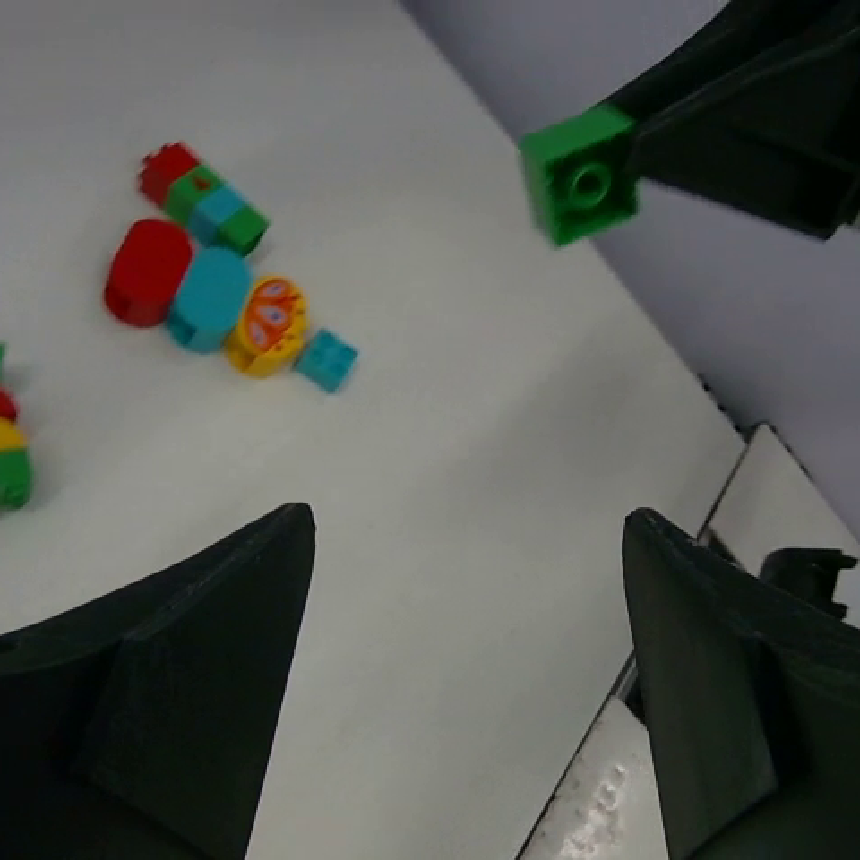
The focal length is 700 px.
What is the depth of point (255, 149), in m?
0.524
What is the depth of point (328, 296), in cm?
51.5
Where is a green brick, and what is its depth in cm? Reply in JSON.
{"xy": [577, 178], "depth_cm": 20.8}
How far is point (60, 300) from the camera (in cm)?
40.8
